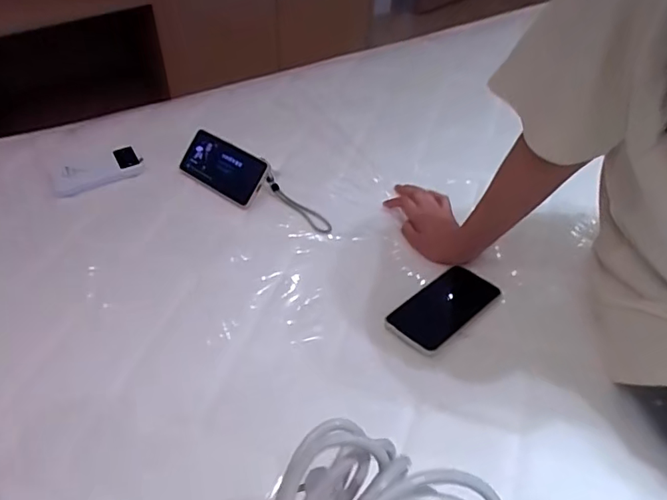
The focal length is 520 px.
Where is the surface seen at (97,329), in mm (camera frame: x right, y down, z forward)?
(-306, 103, 640)

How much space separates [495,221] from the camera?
70.3 centimetres

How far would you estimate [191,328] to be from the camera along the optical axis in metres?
0.63

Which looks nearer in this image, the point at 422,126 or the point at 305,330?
the point at 305,330

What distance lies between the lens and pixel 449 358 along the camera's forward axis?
60.4 centimetres

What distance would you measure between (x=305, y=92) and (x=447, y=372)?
715mm

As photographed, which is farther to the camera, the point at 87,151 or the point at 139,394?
the point at 87,151

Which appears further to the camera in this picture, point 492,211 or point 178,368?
point 492,211

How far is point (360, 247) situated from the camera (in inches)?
29.34

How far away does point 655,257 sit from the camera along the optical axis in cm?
56.2

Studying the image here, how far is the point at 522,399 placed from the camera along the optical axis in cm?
57.0

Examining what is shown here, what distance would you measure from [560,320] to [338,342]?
28.2 centimetres

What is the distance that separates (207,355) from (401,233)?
0.35 metres

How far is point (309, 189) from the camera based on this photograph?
2.862 feet

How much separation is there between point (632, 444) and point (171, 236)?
60.8cm

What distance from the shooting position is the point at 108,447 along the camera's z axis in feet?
1.74

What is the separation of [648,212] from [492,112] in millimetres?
518

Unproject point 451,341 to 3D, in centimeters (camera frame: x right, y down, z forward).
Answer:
(13.7, 10.8, 62.3)

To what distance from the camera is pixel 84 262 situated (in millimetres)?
703

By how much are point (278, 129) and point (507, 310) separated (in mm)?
603

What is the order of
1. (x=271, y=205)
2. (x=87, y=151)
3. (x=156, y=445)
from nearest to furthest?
(x=156, y=445)
(x=271, y=205)
(x=87, y=151)

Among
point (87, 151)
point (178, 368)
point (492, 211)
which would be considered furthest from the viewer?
point (87, 151)

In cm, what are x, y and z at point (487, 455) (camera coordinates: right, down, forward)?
(15.1, 20.4, 52.6)
